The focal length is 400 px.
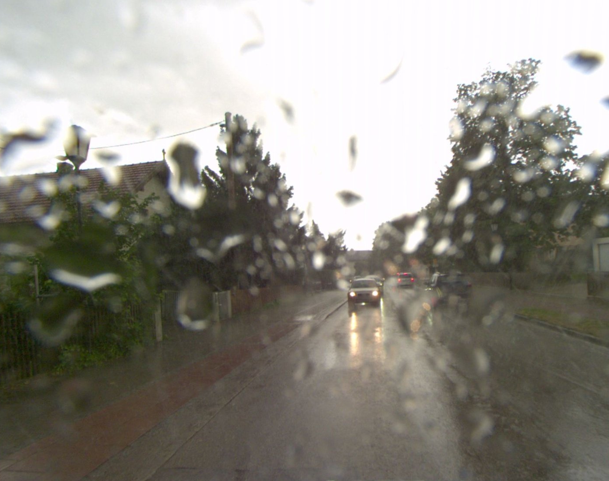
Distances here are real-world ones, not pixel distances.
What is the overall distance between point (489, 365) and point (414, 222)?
56216 mm

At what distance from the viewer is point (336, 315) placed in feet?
54.1

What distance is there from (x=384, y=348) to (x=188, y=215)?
29.7 feet

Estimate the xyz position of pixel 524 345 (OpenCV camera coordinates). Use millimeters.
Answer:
(4848, 2285, 8176)

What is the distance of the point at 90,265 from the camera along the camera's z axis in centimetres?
792

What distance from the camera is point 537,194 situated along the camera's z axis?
25.7 m

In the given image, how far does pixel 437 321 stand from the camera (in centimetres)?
1268

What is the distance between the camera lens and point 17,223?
1571 cm

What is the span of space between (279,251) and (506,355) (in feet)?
55.6

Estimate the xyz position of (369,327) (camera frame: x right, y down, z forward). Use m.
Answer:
(2.11, 2.78, 12.26)

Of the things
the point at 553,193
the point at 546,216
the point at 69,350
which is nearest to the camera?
the point at 69,350

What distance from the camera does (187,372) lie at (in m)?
6.96

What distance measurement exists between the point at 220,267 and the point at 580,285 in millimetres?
20345

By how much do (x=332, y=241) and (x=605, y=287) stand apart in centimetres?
5158

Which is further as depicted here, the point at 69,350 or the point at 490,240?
the point at 490,240

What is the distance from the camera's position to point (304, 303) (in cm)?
2469

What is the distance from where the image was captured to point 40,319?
650 cm

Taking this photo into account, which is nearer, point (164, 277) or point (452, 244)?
point (164, 277)

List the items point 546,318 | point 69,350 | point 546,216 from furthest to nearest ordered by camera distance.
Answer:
point 546,216
point 546,318
point 69,350

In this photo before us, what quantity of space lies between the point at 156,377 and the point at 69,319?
1812mm

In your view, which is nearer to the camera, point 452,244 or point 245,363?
point 245,363

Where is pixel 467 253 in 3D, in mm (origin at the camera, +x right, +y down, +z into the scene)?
(13979, 1123, 32810)

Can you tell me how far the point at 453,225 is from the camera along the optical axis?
33.2 m
